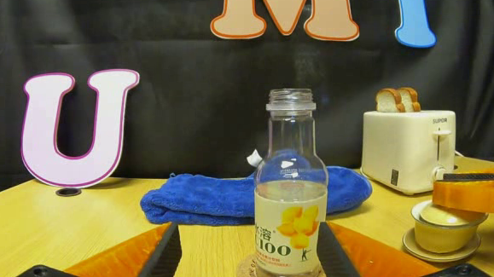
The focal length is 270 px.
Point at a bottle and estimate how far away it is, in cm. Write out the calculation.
Pixel: (290, 174)
Edge pixels: (255, 188), (327, 188)
Apparent span = 327 − 255 = 72 px
True span ≈ 5.2 cm
Distance from the camera = focal length × true span / apparent span = 270 × 5.2 / 72 = 19.5 cm
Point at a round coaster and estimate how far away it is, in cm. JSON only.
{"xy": [248, 270], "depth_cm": 21.4}
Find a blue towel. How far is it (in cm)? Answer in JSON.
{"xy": [195, 199], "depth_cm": 35.5}
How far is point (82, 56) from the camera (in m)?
0.500
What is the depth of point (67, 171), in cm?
45.5
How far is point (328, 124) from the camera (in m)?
0.604
